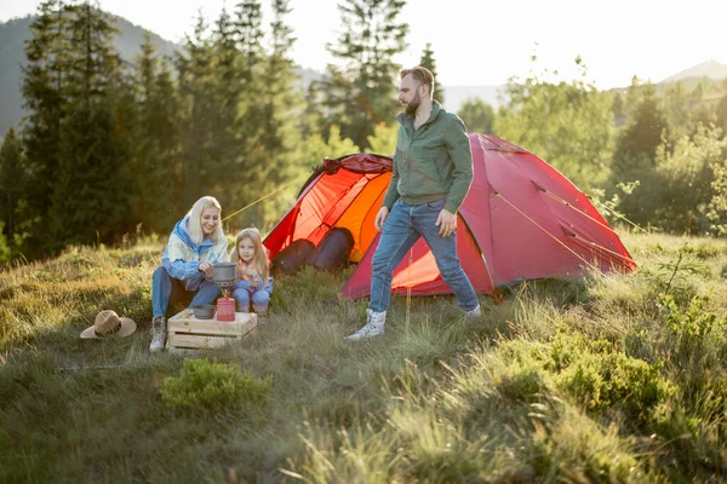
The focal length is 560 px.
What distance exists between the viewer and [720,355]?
3.57m

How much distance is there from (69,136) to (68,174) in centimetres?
148

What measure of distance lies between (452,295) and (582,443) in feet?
9.75

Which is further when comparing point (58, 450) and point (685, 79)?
point (685, 79)

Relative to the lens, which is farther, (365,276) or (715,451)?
(365,276)

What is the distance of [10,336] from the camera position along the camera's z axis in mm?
4641

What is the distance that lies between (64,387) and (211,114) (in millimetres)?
23436

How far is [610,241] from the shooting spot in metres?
6.23

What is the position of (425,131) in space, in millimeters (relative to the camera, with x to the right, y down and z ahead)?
(450, -799, 4008)

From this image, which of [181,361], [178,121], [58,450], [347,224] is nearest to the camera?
[58,450]

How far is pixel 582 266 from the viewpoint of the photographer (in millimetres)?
5621

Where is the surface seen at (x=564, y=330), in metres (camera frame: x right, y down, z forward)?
(1.43, 0.63, 3.95)

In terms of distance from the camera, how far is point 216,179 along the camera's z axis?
1008 inches

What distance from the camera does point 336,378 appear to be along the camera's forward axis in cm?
349

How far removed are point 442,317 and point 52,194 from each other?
22.3 meters

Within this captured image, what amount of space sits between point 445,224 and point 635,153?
31.2 metres

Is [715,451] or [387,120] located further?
[387,120]

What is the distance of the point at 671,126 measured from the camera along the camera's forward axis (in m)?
31.6

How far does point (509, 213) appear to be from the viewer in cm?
552

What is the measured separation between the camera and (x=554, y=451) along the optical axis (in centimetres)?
244

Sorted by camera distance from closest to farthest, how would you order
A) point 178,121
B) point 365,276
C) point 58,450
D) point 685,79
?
point 58,450 < point 365,276 < point 178,121 < point 685,79

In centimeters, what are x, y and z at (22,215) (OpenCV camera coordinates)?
(-1462, -112, 2384)

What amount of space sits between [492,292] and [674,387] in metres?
2.25
